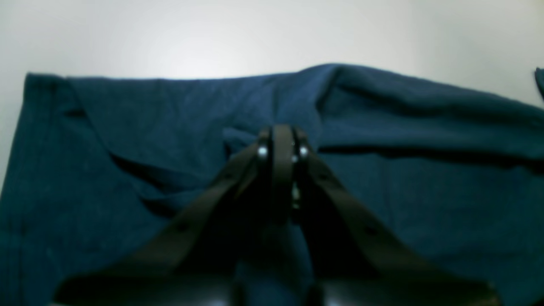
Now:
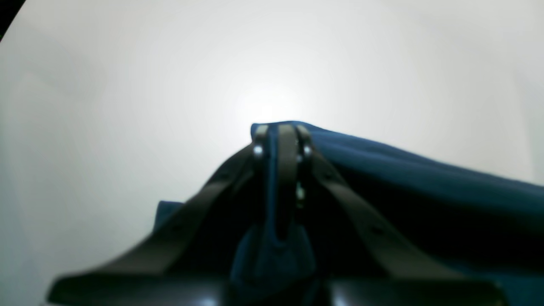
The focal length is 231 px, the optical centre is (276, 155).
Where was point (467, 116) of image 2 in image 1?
[368, 24]
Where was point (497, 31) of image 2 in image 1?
out of view
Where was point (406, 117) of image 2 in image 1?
[311, 19]
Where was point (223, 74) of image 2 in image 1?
out of view
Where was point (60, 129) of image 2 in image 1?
out of view
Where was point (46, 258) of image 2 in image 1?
out of view
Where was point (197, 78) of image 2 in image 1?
out of view
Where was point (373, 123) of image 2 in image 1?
[277, 22]
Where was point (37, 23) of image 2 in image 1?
out of view
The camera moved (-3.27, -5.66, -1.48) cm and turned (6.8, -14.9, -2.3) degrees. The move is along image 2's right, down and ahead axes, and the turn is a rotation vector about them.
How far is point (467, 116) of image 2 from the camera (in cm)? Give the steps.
Same point in image 1: (368, 24)
Lens distortion: small
Without the rotation = (368, 24) rotated by (-6.8, 14.9, 2.3) degrees = (444, 47)
Disparity in y = 47 − 116 = -69 px
Pixels from centre = 47 − 155 = -108 px
Depth = (focal length × move down − pixels from centre × move ahead) ÷ disparity = (231 × (-5.66) − (-108) × (-1.48)) ÷ (-69) = (-1307.46 − 159.84) ÷ (-69) = -1467.3 ÷ (-69) = 21.3 cm
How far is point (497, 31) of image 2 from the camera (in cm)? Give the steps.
Same point in image 1: out of view, so can't triangulate
Depth ≈ 24.9 cm
